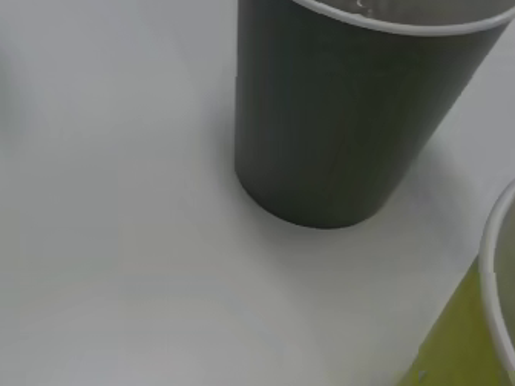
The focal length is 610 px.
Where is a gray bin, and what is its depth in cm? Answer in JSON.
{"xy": [351, 118], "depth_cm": 41.4}
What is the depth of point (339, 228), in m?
0.55
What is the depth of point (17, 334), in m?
0.47
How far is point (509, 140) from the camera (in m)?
0.62
